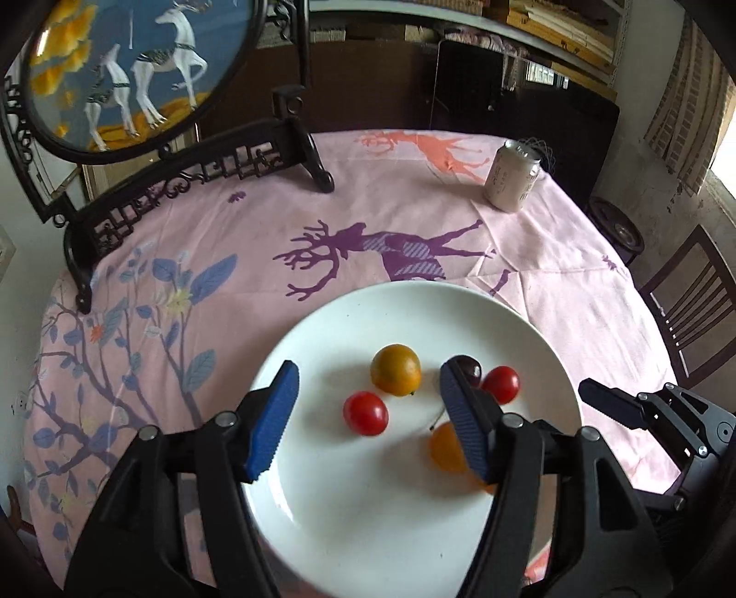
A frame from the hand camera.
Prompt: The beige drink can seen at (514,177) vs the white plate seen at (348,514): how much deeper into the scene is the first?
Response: ~15.9 cm

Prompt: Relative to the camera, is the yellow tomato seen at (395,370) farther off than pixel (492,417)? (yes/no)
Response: yes

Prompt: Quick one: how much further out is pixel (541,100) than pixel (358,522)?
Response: ~124.2 cm

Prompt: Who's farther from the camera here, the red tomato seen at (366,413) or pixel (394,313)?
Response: pixel (394,313)

